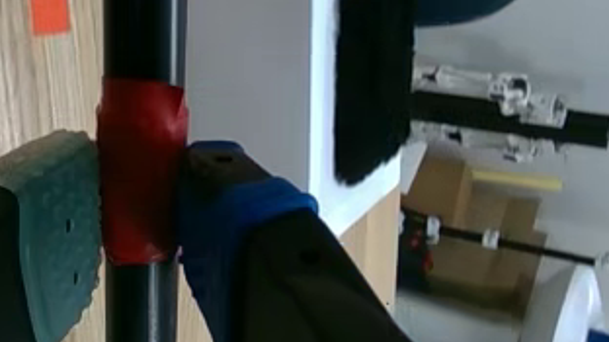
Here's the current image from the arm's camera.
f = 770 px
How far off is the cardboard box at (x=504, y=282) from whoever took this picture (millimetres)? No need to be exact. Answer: About 2294 millimeters from the camera.
